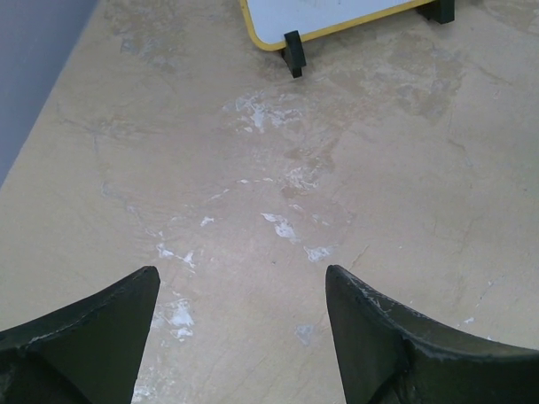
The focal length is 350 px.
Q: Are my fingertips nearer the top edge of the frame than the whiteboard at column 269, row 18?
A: no
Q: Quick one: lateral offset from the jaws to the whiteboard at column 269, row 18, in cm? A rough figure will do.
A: 2 right
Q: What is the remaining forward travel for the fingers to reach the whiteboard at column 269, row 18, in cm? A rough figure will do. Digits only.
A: 26
